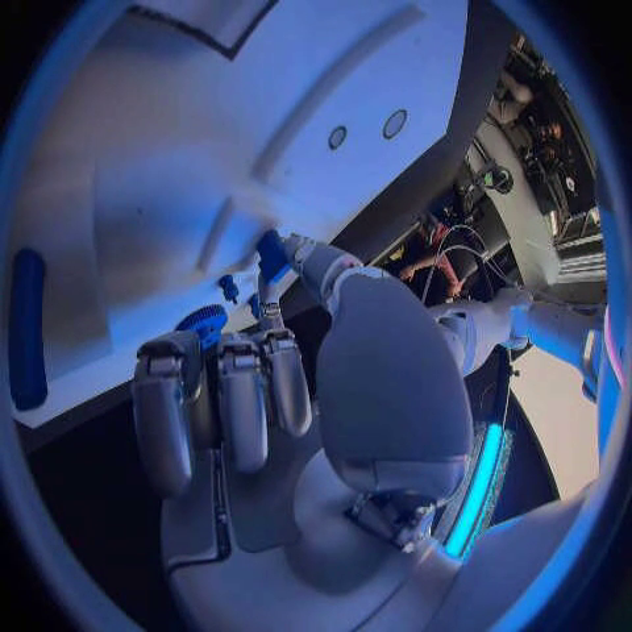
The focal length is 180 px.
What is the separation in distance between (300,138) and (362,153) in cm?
5.8

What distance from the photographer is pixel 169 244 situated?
2.97 inches

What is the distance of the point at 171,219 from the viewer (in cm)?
6.6

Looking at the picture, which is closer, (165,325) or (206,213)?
(206,213)

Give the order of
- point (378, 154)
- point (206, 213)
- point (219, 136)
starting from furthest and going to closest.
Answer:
point (378, 154) → point (206, 213) → point (219, 136)

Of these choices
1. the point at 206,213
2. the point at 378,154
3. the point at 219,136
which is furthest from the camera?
the point at 378,154

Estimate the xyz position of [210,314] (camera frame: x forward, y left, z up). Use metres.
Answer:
(0.160, 0.101, 0.001)

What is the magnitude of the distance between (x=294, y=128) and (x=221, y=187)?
0.138ft

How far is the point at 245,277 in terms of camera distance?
166 millimetres

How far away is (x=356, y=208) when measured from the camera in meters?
0.181

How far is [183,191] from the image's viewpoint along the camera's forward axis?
0.061m

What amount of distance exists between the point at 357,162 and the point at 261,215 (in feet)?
0.251

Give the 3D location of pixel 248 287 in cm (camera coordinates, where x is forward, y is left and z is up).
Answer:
(19.1, 7.1, 2.5)

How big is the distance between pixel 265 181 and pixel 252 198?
12 millimetres

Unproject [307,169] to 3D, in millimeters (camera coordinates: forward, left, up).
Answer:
(91, 2, 69)

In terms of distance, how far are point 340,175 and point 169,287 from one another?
0.139 metres

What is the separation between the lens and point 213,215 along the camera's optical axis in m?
0.084

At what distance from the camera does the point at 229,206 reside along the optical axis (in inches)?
3.30

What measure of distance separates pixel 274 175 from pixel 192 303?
0.115 metres

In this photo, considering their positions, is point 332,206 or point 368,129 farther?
point 332,206

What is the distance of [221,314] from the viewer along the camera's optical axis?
0.173 m

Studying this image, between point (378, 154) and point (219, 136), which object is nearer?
point (219, 136)

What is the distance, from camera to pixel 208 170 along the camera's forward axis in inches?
2.40
